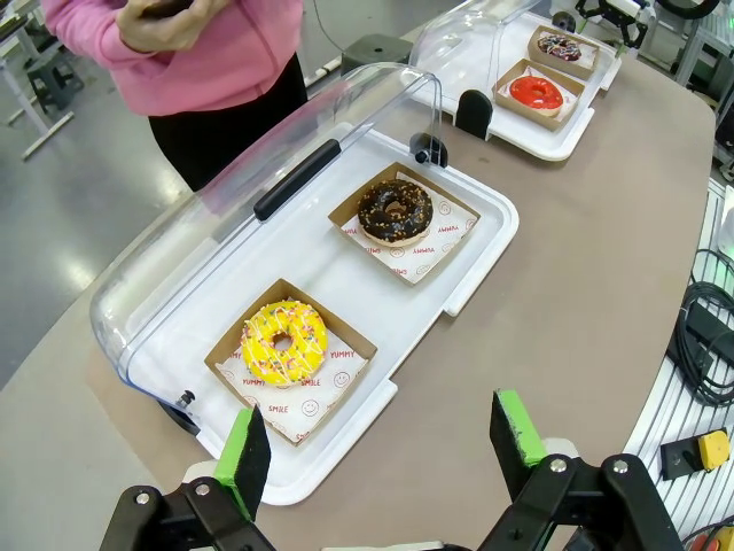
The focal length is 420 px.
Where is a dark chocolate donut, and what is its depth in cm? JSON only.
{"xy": [393, 226], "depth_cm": 48.9}
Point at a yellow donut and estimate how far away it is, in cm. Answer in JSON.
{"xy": [289, 318], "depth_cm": 43.6}
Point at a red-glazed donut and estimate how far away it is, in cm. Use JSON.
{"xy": [536, 92], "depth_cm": 60.3}
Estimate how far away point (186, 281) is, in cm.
30.7
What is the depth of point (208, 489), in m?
0.10
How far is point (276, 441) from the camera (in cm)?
40.2
